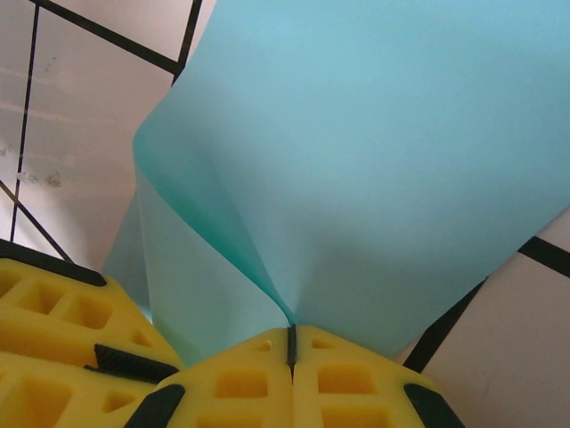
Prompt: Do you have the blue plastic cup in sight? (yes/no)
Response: No.

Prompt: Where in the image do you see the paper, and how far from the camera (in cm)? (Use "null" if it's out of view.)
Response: [375, 160], 8.0 cm

